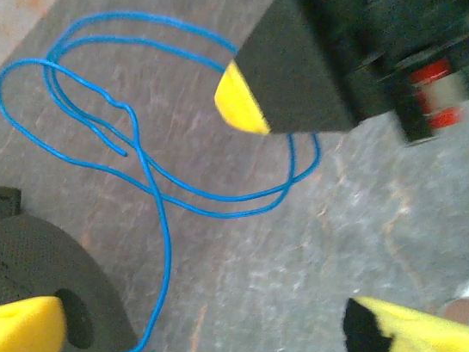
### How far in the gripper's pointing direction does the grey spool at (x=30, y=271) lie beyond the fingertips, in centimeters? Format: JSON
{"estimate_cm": 13.7}

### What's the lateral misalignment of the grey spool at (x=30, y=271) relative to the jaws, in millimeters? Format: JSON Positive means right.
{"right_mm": -131}

